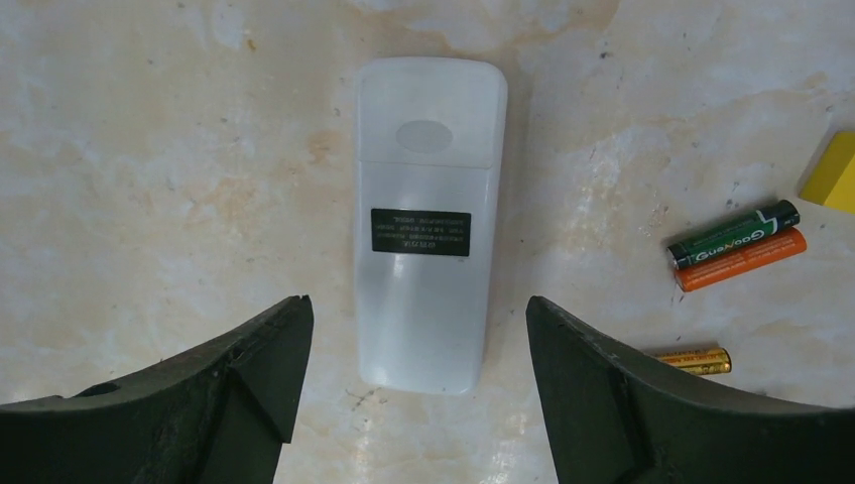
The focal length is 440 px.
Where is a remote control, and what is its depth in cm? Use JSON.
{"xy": [428, 151], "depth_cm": 15.2}
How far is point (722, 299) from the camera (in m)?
0.175
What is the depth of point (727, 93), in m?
0.150
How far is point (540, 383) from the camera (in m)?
0.131
